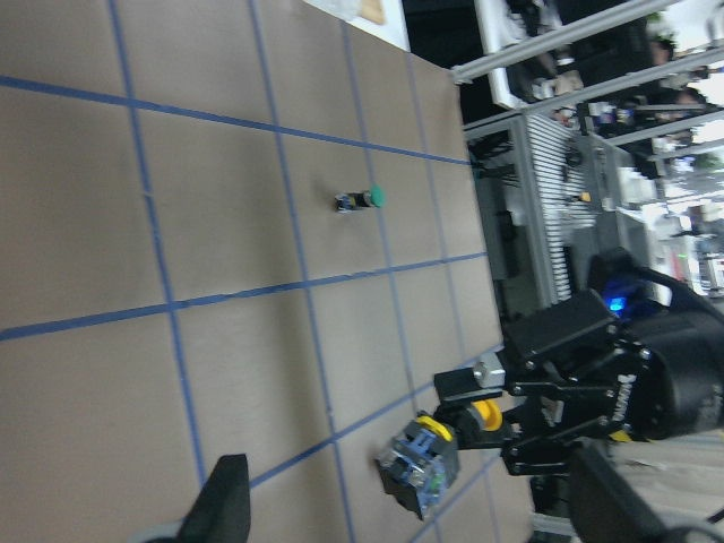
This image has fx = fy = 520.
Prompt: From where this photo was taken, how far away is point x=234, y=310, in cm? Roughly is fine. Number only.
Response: 69

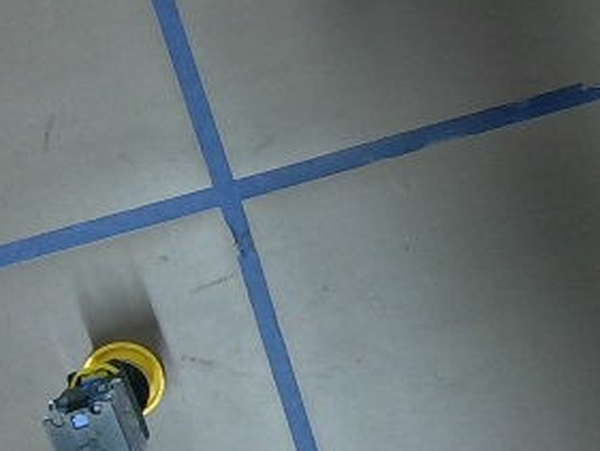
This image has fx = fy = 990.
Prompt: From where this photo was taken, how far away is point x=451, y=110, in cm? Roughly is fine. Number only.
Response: 47

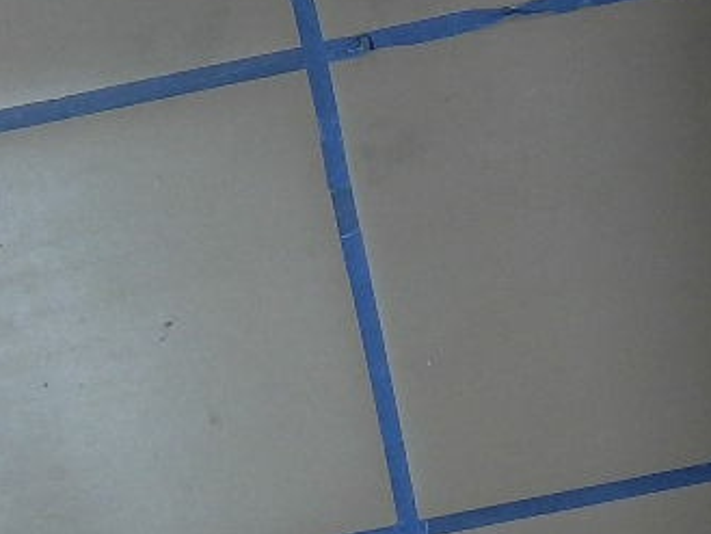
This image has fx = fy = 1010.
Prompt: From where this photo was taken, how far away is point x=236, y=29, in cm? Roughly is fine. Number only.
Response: 45

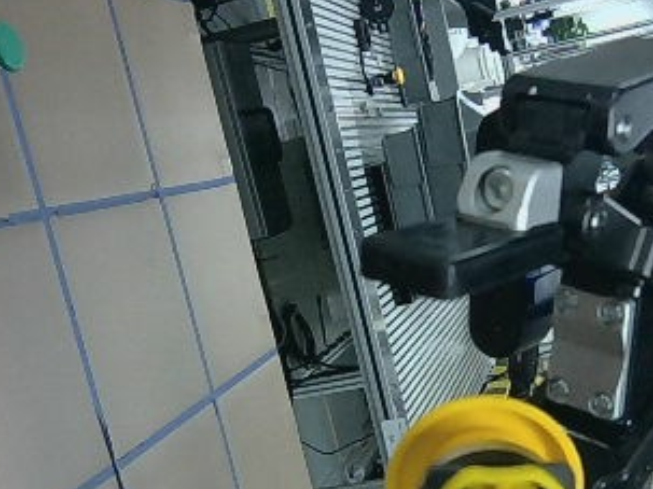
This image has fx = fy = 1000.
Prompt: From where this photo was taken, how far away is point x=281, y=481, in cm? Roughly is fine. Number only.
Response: 130

